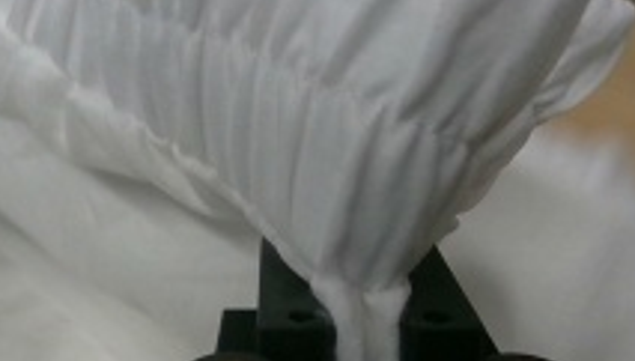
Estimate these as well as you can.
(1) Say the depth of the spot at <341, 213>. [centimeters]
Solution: 8.3 cm
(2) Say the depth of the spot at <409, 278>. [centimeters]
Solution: 9.2 cm
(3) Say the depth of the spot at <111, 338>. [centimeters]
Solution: 22.5 cm
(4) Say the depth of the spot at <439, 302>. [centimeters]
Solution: 8.4 cm
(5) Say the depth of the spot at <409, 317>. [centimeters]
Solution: 8.0 cm
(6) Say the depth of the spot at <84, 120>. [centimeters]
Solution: 11.7 cm
